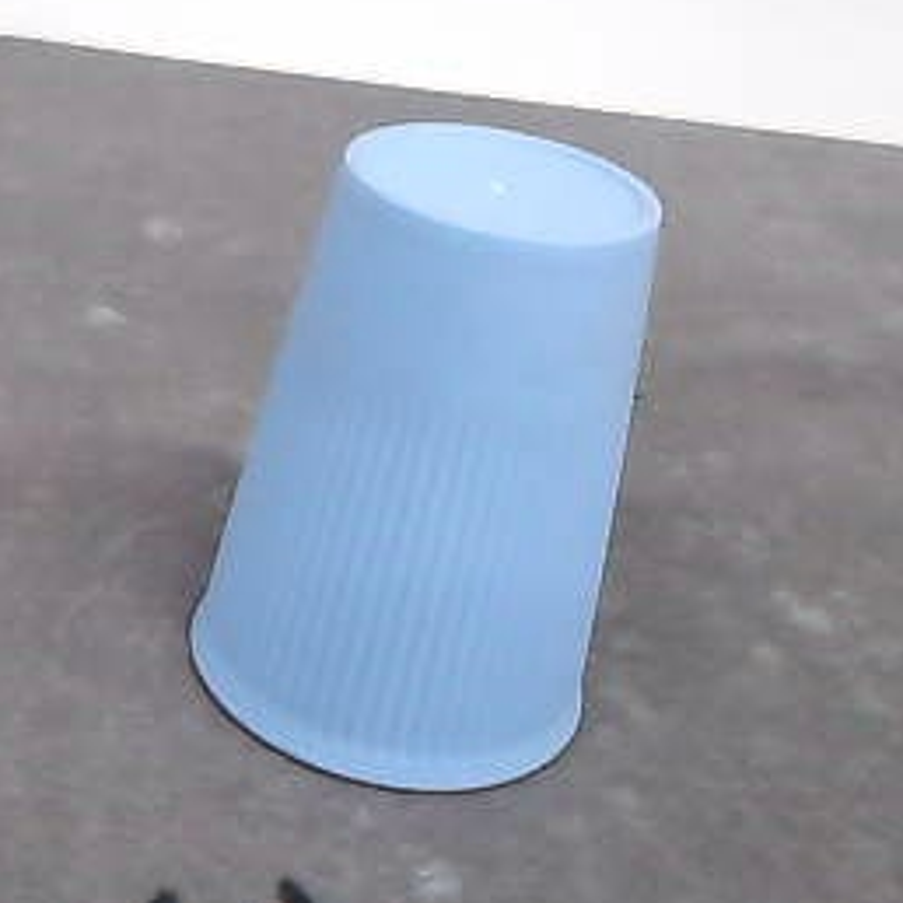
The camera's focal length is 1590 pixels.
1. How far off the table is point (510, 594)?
0.044 meters
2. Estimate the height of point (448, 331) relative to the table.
0.092 meters
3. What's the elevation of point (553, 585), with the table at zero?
0.044 meters
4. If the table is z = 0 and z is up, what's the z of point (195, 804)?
0.000 meters
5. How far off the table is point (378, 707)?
0.017 meters
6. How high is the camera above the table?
0.202 meters
